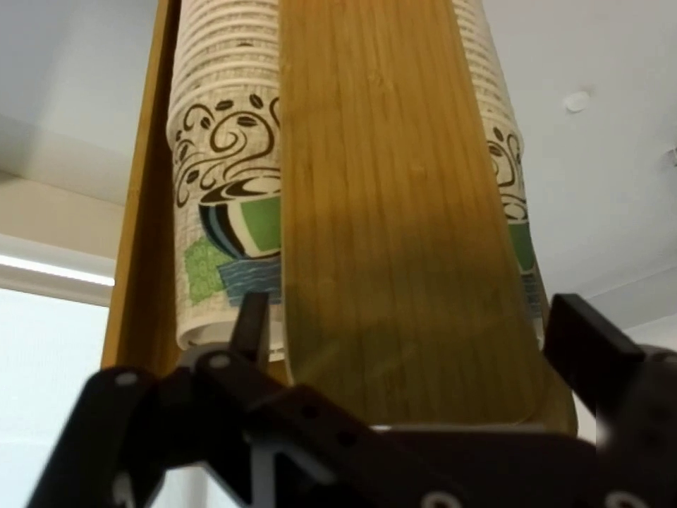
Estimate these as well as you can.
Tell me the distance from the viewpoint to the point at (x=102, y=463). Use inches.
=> 3.2 in.
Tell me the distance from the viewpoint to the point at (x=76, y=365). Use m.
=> 0.796 m.
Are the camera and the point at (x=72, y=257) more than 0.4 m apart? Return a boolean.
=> True
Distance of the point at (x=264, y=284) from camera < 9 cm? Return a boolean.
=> False
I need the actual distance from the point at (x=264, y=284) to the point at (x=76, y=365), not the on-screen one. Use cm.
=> 73.0 cm.
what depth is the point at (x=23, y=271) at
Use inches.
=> 30.3 in.
